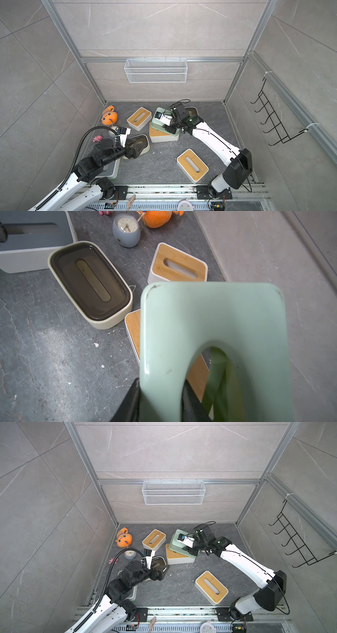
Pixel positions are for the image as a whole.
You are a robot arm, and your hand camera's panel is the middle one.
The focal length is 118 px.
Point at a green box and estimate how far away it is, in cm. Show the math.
Location: (210, 320)
Opposite edges: (140, 351), (289, 351)
Span in pixels = 289 − 140 = 149 px
Real span ≈ 10.9 cm
Depth = focal length × real span / span in pixels = 118 × 10.9 / 149 = 8.6 cm
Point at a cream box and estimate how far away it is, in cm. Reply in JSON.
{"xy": [91, 284], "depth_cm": 27.3}
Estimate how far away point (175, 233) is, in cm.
48.6
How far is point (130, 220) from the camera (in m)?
0.37
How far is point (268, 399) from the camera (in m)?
0.08
